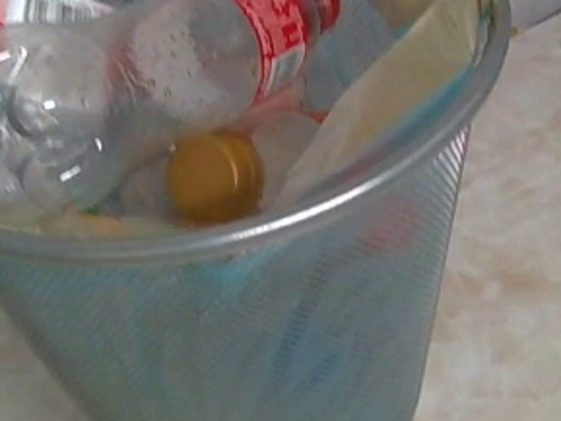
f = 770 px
Prompt: In this picture, how far from the camera is the brown cap near (216, 175)? Give it in mm. A rough figure will do. Tell me briefly.
Response: That's 319mm.

Prompt: camera to the bin near (230, 354) distance pls
Give it in mm. A rough figure will do. Tell me briefly.
Response: 287mm from the camera.

Prompt: What depth would a depth sensor at the camera report for the spot at (546, 94)? Give it in mm. A rough figure will do. Tell me briefly.
Response: Somewhere near 680mm.

Prompt: How far is the spot at (517, 309) located from the bin near (230, 354)? Give it in mm. A rough figure will do. Tell me briefly.
Response: approx 303mm

Prompt: Find the distance between the brown cap near (216, 175) and the spot at (546, 94). Give it in mm. A rough figure will do. Tell me briefly.
Response: Looks like 456mm.

Prompt: which is nearer, the spot at (96, 412) or the spot at (109, 315)
Tell me briefly.
Response: That's the spot at (109, 315).

Prompt: How far is the spot at (428, 270) from me, looking through this camera? Give it in mm. A rough figure will do. Tell me briefly.
Response: Roughly 338mm from the viewpoint.

